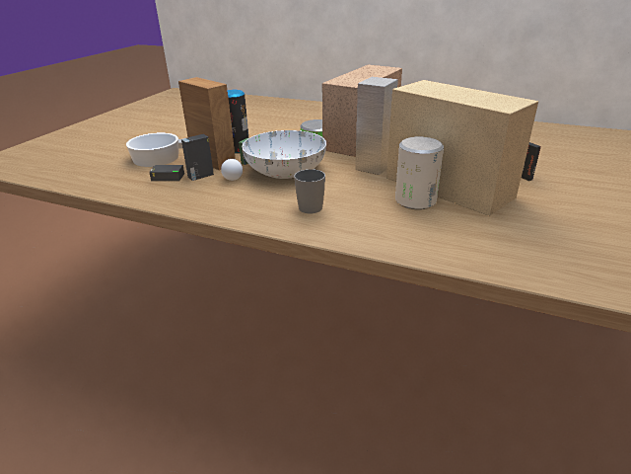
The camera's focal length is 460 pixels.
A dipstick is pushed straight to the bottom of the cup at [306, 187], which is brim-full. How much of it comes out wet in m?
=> 0.058 m
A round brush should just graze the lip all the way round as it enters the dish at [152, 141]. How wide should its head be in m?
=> 0.102 m
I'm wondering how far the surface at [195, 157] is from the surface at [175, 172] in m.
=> 0.051 m
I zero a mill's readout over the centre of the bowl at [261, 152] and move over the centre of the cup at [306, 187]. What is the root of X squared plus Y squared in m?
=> 0.181 m
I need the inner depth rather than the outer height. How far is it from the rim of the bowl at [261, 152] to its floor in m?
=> 0.051 m
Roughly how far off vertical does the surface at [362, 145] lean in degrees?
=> 0°
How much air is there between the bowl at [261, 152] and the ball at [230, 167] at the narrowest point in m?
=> 0.013 m
